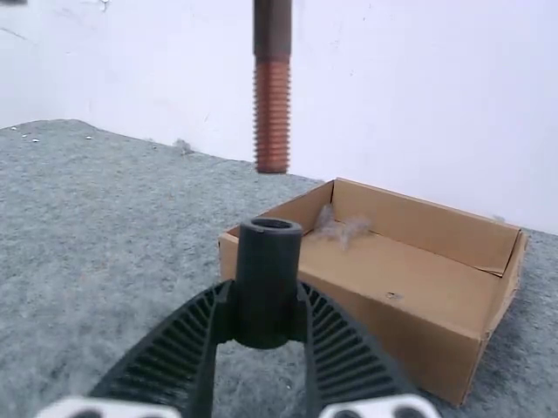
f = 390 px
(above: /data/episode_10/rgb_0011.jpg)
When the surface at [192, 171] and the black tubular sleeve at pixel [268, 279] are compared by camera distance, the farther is the surface at [192, 171].
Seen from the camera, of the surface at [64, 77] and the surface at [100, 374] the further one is the surface at [64, 77].
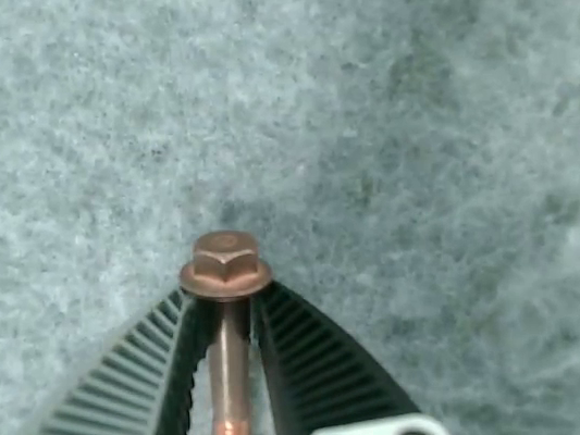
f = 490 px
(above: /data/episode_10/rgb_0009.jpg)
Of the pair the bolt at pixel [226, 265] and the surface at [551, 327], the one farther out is the surface at [551, 327].
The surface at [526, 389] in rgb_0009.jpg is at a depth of 14.1 centimetres.
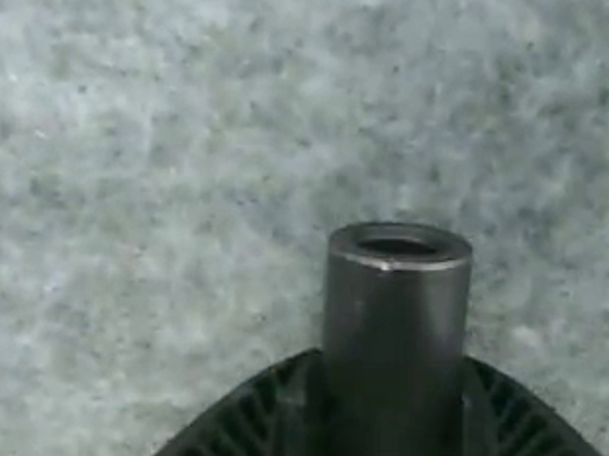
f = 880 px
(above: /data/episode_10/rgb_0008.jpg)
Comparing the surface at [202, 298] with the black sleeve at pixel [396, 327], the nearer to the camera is the black sleeve at pixel [396, 327].
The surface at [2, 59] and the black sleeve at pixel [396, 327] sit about 6.9 centimetres from each other.
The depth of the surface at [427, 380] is 11.2 centimetres.
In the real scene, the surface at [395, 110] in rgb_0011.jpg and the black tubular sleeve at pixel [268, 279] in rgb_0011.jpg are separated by 34.5 centimetres, point to point.
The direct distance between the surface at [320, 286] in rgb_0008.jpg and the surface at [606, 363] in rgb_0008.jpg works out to 4.5 centimetres.
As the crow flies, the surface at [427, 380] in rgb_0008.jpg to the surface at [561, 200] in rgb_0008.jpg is 3.6 centimetres.
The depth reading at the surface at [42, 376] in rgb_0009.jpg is 13.2 centimetres.
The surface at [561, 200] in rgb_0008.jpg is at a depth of 12.7 centimetres.
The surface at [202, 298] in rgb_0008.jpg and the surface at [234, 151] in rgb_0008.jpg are 2.2 centimetres apart.
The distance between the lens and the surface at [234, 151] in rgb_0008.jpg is 13.2 centimetres.
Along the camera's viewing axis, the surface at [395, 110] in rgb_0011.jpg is 41.6 centimetres out.
